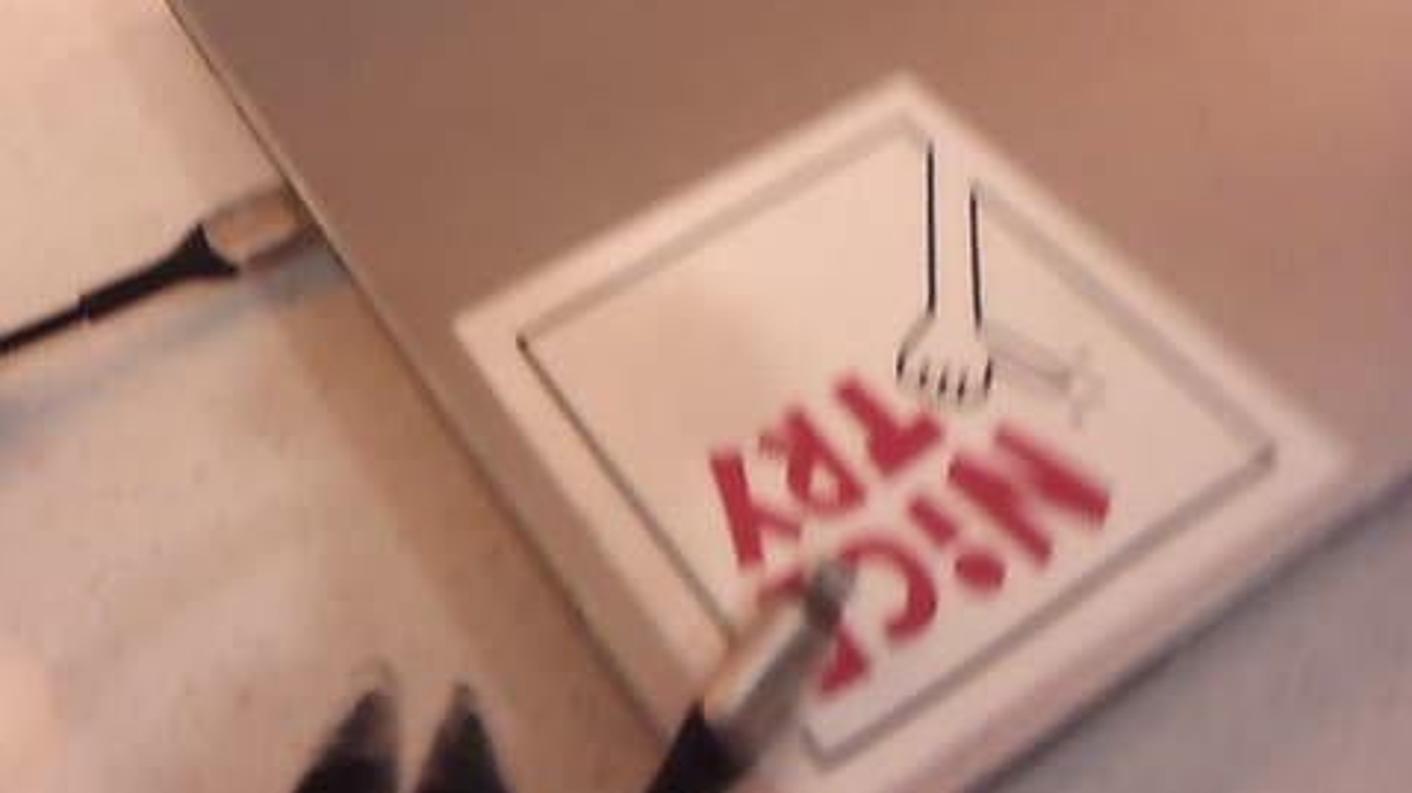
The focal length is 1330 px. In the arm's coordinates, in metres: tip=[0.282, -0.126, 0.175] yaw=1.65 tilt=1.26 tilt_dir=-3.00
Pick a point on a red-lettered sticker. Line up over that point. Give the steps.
Red-lettered sticker: at (900, 449)
Going straight down, the gripper lands: below the picture
Gap right in the picture ≈ 0.047 m
Gap up in the picture ≈ 0.066 m
Picture right, in the arm's axes = (cos(yaw), sin(yaw)) = (cos(1.65), sin(1.65)) = (-0.079, 0.997)
Picture up, in the arm's axes = (-sin(yaw), cos(yaw)) = (-0.997, -0.079)
Move = gap right × picture right + gap up × picture up = 0.047 × (-0.079, 0.997) + 0.066 × (-0.997, -0.079) = (-0.070, 0.042) m
Goal = tip + move = (0.282, -0.126) + (-0.070, 0.042) = (0.212, -0.084) m
Length of the move = √((-0.070)² + 0.042²) = 0.082 m
Lined up before moving (within 0.02 m)? 0.082 ≥ 0.02, so no
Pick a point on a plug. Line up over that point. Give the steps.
Plug: at (773, 652)
Going straight down, the gripper lands: below the picture
Gap right in the picture ≈ 0.027 m
Gap up in the picture ≈ 0.037 m
Picture right, in the arm's axes = (cos(yaw), sin(yaw)) = (cos(1.65), sin(1.65)) = (-0.079, 0.997)
Picture up, in the arm's axes = (-sin(yaw), cos(yaw)) = (-0.997, -0.079)
Move = gap right × picture right + gap up × picture up = 0.027 × (-0.079, 0.997) + 0.037 × (-0.997, -0.079) = (-0.039, 0.024) m
Goal = tip + move = (0.282, -0.126) + (-0.039, 0.024) = (0.243, -0.102) m
Length of the move = √((-0.039)² + 0.024²) = 0.046 m
Lined up before moving (within 0.02 m)? 0.046 ≥ 0.02, so no
